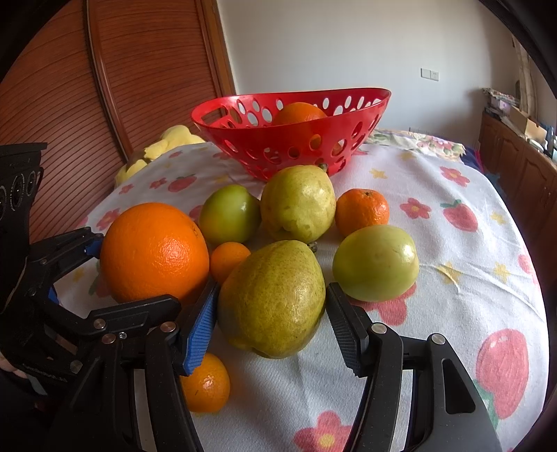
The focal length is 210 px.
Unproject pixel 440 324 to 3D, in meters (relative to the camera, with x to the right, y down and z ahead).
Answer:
(0.113, 0.064, 0.101)

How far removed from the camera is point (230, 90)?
1871 millimetres

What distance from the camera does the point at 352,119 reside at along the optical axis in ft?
0.497

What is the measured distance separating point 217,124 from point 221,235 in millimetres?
193

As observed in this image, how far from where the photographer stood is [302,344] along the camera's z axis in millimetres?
90

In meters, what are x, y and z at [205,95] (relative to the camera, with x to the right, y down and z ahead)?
(-0.384, -0.770, 1.003)

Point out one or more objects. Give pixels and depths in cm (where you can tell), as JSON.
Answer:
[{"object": "yellow-green pear", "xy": [273, 297], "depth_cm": 8.7}, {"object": "flowered tablecloth", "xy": [469, 264]}]

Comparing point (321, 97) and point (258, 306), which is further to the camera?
point (321, 97)

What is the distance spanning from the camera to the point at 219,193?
16.4 centimetres

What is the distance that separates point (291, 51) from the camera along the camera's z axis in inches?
57.55

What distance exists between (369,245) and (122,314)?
137 millimetres

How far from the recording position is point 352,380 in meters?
0.093

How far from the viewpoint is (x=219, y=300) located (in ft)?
0.332

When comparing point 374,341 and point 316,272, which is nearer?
point 374,341

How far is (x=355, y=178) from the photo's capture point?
238mm

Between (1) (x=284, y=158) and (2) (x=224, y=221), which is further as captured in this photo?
(1) (x=284, y=158)

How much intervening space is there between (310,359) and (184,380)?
2.80 inches

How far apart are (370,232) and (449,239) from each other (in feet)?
0.367
